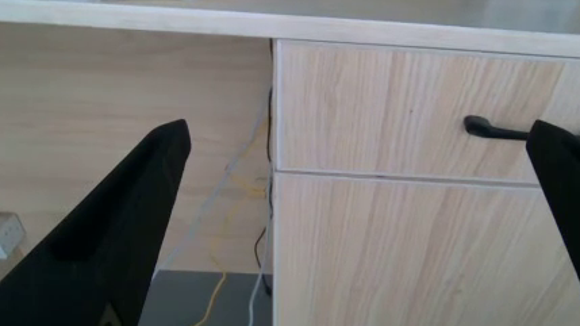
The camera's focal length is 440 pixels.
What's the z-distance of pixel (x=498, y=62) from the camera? 31.6 cm
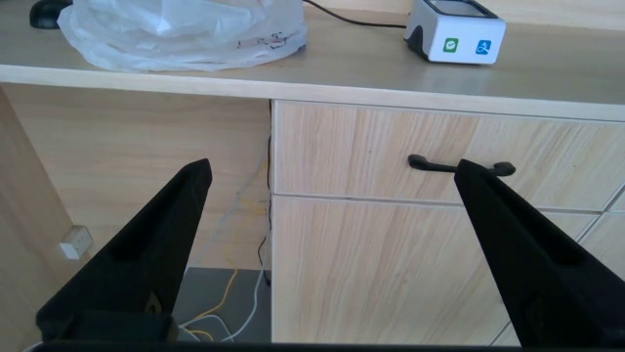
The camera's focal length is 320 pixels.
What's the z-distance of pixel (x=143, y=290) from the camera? 7.6 cm
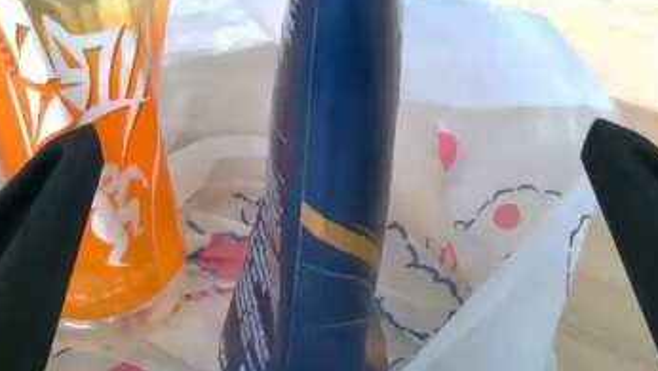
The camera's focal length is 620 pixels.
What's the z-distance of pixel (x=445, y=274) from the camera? 26.6 cm
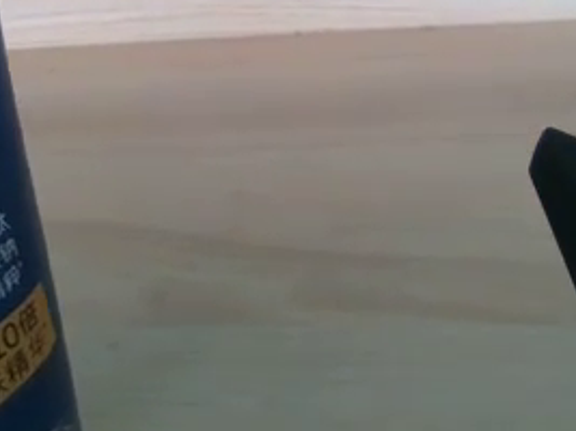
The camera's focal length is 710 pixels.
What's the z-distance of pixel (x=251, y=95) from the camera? 36.5 cm
